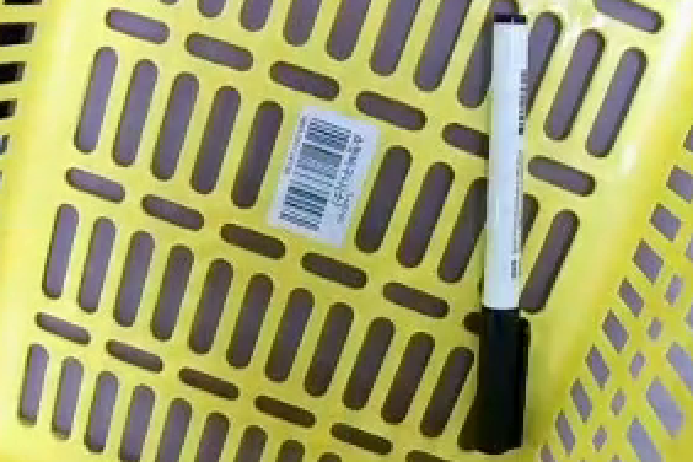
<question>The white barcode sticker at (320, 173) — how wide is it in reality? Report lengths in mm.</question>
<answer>approx. 24 millimetres</answer>
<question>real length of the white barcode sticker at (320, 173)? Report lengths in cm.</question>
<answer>approx. 3.8 centimetres</answer>
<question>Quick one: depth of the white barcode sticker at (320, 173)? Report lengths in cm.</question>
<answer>approx. 26.8 centimetres</answer>
